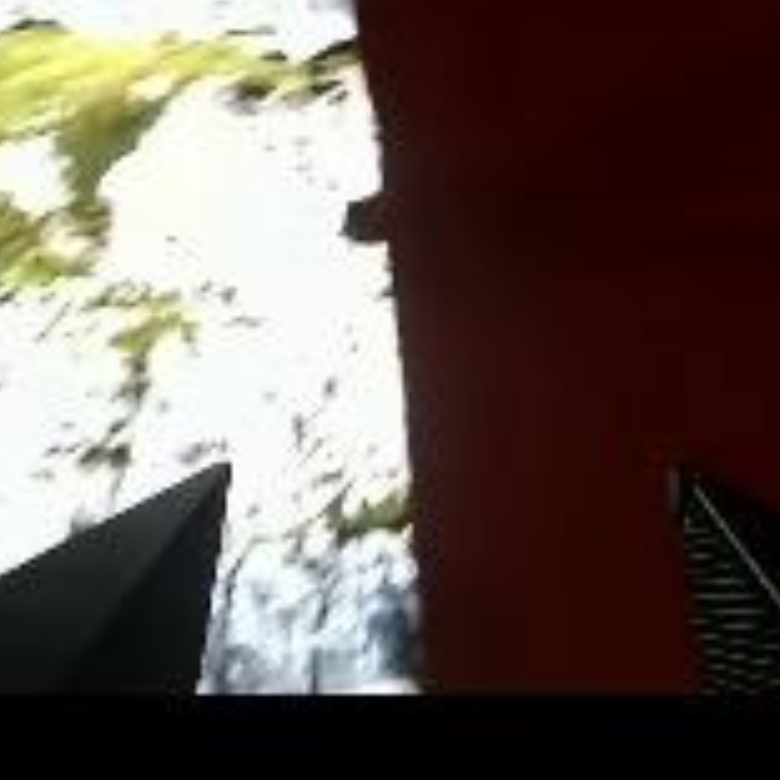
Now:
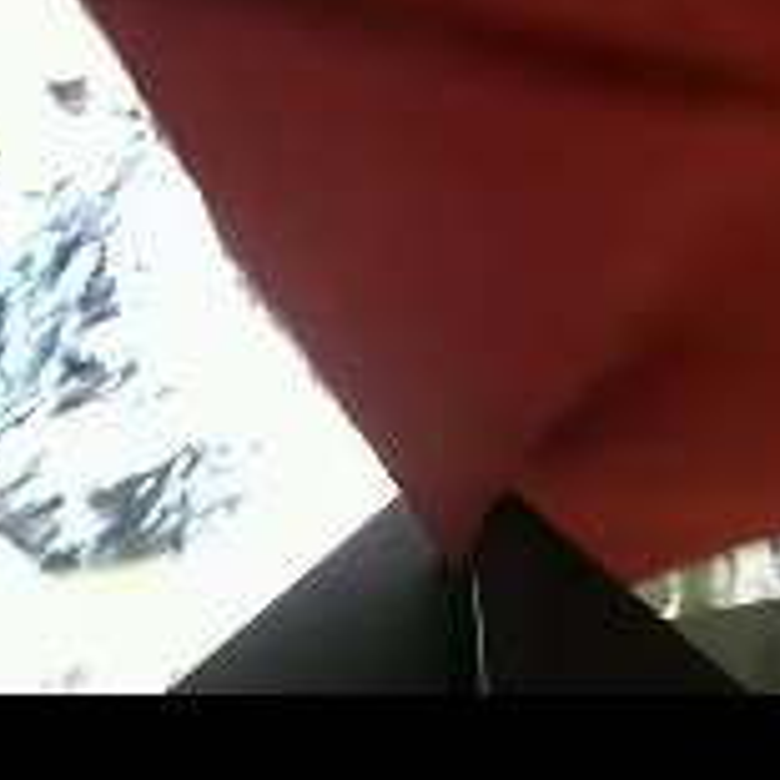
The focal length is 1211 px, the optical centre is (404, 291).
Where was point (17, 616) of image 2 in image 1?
out of view
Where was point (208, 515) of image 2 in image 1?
out of view
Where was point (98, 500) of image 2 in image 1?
out of view
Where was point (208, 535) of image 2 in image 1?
out of view
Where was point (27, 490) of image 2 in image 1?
out of view
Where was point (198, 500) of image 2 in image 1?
out of view
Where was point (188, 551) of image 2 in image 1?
out of view
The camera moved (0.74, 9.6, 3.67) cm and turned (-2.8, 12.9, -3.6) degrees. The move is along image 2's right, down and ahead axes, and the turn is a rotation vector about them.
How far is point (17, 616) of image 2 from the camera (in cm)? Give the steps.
Match in image 1: out of view, so can't triangulate
Depth ≈ 31.4 cm
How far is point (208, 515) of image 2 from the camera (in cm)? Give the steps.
Match in image 1: out of view, so can't triangulate
Depth ≈ 33.1 cm
